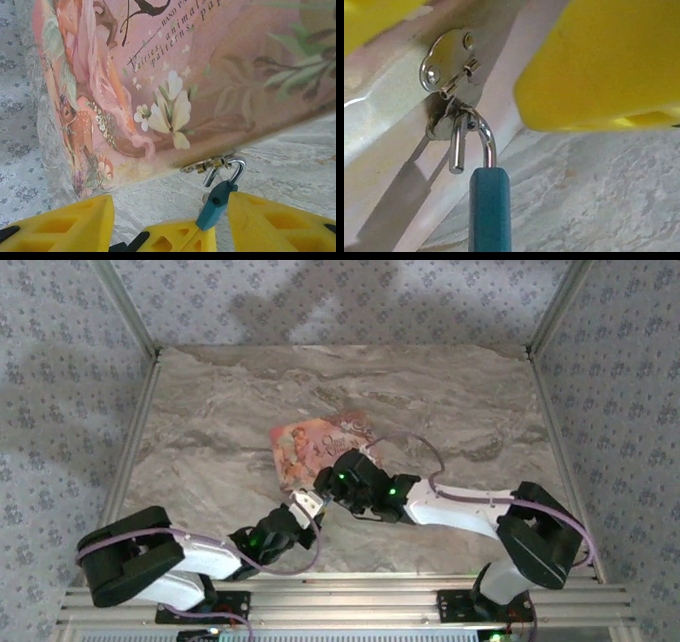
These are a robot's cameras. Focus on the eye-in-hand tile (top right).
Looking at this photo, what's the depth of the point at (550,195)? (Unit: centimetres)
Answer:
16.0
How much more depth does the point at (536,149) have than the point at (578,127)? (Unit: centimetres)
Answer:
8.7
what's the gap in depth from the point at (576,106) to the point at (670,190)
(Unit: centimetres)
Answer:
7.5
